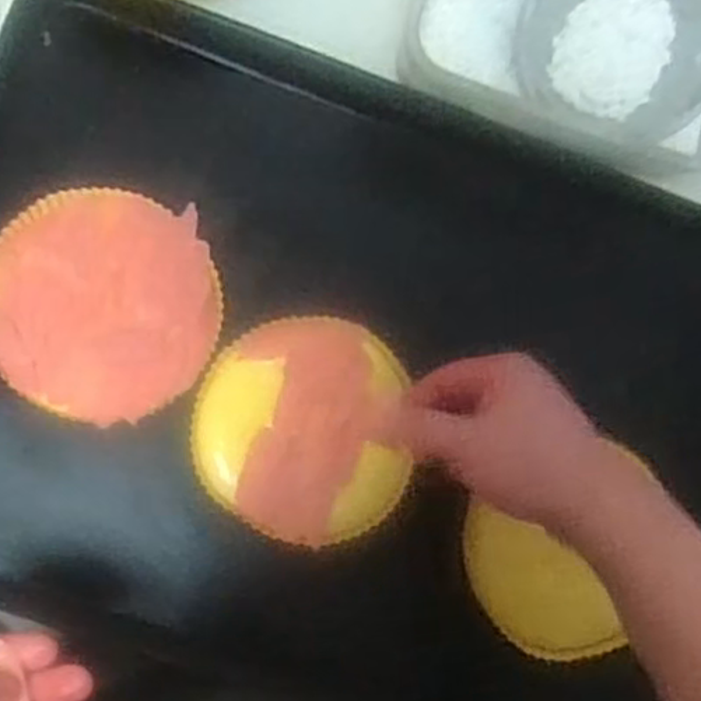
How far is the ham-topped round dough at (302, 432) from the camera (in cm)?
61.5
